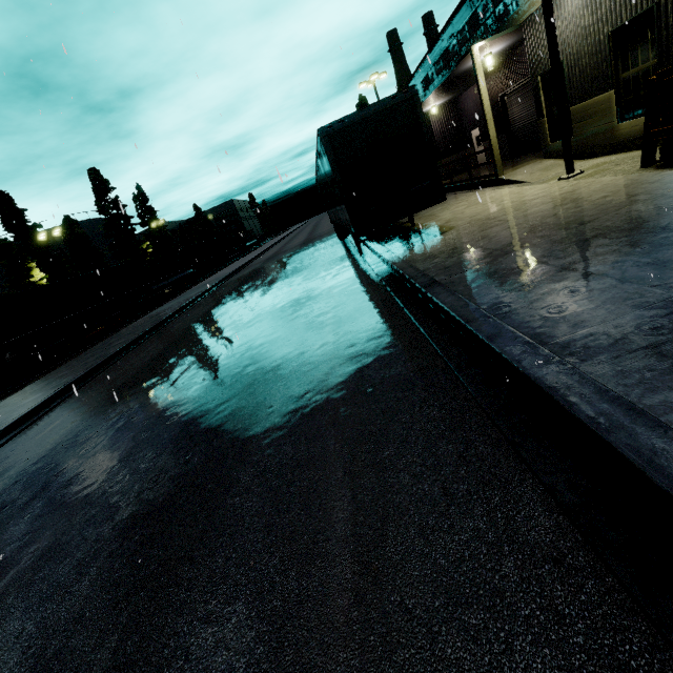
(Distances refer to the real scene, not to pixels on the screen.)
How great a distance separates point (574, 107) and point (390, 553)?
630 inches

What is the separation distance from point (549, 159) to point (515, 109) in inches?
278

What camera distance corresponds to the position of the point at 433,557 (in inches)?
82.6

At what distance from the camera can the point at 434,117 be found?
2475 centimetres

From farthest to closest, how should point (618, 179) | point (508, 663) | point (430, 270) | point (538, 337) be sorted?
point (618, 179) > point (430, 270) > point (538, 337) > point (508, 663)

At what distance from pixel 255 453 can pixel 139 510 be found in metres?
1.41

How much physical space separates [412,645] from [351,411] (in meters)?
2.26

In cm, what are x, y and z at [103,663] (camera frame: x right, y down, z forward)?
(-161, 226, 233)

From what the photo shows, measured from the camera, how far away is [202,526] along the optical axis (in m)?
3.16

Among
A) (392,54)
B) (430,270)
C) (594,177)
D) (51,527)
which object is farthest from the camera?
(392,54)

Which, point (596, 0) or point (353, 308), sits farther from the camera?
point (596, 0)

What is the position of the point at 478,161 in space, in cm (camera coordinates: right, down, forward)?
(1043, -1281, 2462)

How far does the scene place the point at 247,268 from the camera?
31938 millimetres

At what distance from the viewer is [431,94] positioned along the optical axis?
18.4 m

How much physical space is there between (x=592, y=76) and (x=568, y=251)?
10.6 m

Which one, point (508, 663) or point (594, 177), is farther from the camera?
point (594, 177)

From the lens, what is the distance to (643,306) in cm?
307

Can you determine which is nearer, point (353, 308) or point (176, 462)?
point (176, 462)

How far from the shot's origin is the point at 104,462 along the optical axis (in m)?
5.31

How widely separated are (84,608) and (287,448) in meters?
2.09

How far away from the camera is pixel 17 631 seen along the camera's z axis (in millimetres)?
2893

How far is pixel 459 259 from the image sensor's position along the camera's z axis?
6.66 meters

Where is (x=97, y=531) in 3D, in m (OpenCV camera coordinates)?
(-2.65, 2.16, 3.73)
